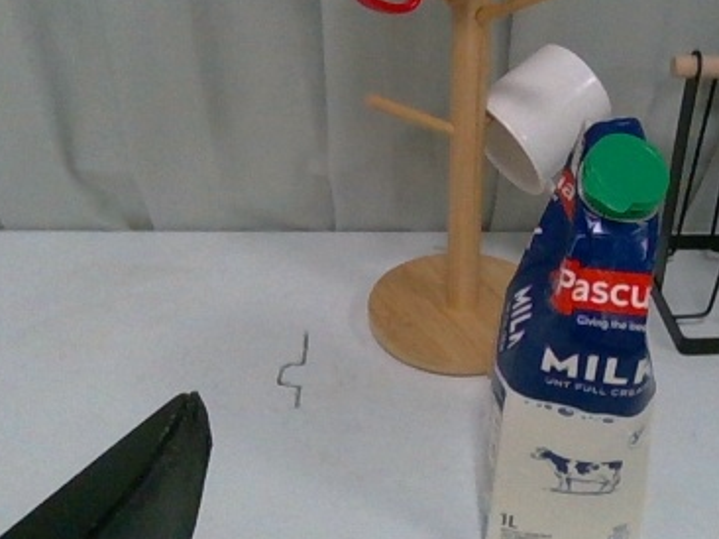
Right now, the milk is 213mm from the gripper tips.
